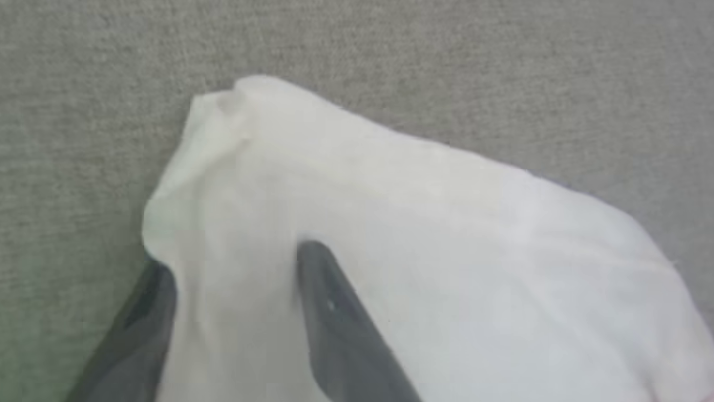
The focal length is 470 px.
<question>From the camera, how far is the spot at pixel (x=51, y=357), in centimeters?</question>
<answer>Approximately 6.9 cm.</answer>
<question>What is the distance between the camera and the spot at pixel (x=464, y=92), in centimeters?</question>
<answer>Approximately 11.9 cm.</answer>
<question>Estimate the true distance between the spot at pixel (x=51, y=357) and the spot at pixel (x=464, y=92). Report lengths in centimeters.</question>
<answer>Approximately 10.4 cm.</answer>
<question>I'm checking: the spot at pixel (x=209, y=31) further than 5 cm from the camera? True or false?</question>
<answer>True.</answer>
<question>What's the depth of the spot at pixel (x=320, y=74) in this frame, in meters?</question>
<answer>Approximately 0.101 m.</answer>
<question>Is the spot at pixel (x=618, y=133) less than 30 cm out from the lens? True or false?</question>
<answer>True.</answer>
